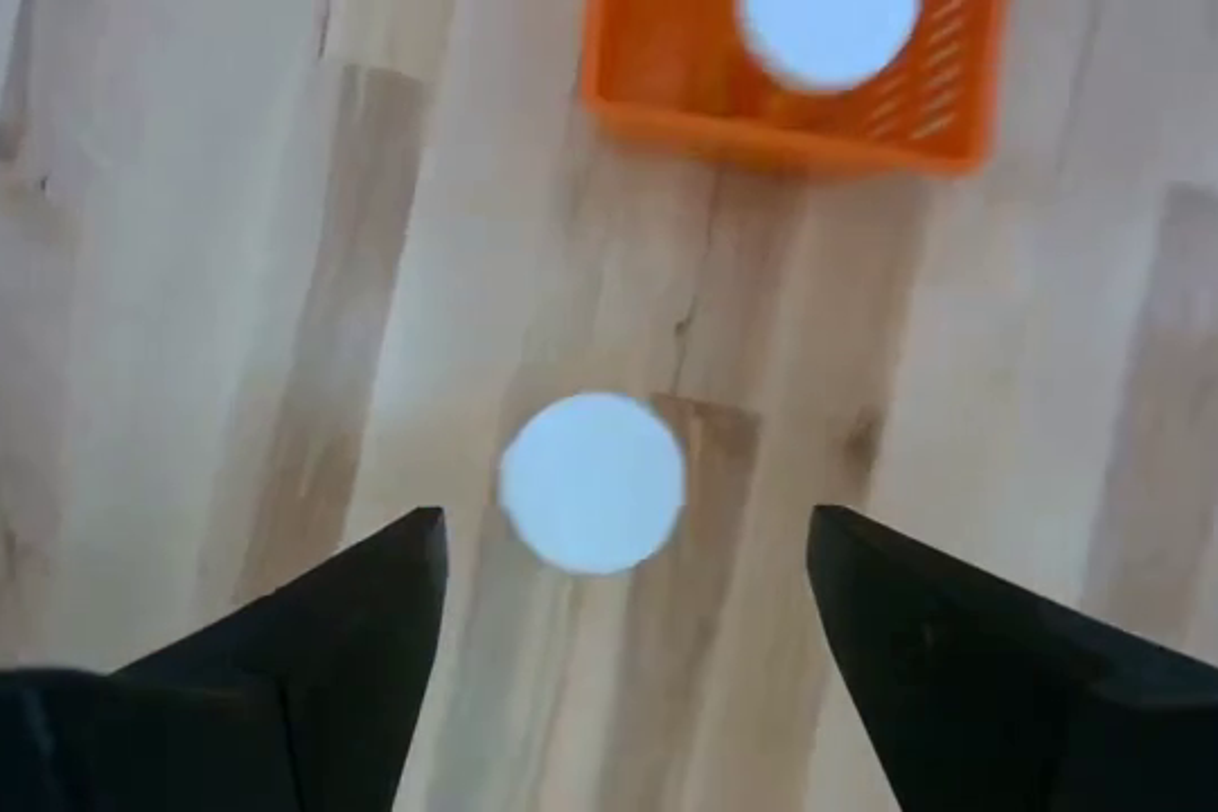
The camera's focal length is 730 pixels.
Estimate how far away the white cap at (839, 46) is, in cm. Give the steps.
Physical size ≈ 4.0 cm
Endpoints: (749, 46), (905, 46)
Size in pixels = 905 − 749 = 156 px
Distance = focal length × physical size / size in pixels = 730 × 4.0 / 156 = 18.7 cm
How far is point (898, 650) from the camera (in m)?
0.08
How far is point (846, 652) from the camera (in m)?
0.10
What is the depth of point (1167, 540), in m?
0.27
